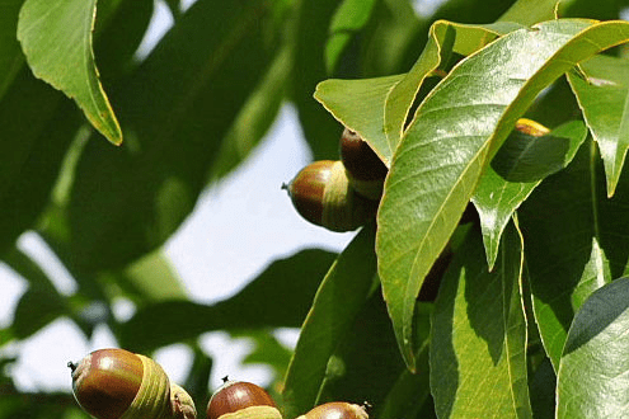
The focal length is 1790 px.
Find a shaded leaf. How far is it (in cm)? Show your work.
Position in the image: (466, 147)
Endpoints: (380, 274), (553, 20)
Size in pixels = sqrt((553 - 380)^2 + (274 - 20)^2) = 307 px
Physical size ≈ 5.9 cm
Depth = focal length * physical size / size in pixels = 1790 * 5.9 / 307 = 34.4 cm
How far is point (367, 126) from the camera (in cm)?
36.8
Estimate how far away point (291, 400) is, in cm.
43.1
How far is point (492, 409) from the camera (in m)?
0.37
